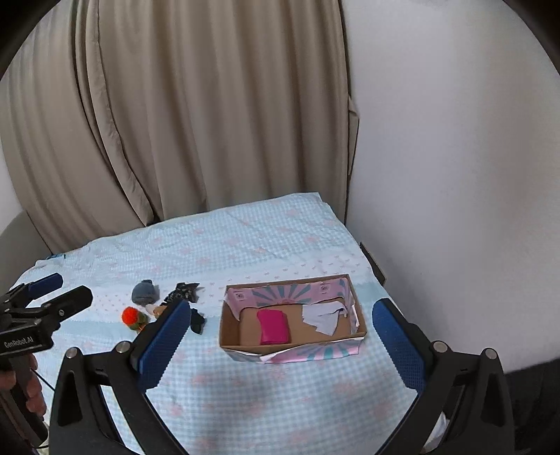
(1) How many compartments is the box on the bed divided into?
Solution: Two compartments
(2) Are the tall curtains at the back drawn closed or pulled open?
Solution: The curtains are drawn closed.
(3) Tell me which of the white wall @ x=455, y=175 and the orange plush @ x=132, y=317 sits nearer to the lens.
Solution: the white wall
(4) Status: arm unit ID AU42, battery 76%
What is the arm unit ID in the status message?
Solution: AU42
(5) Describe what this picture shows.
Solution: A two-part box holding a magenta item and a pale grey cloth sits on a light patterned bed beside a group of small plush-like objects, with dark gripper fingers in front and beige curtains and a pale wall behind.
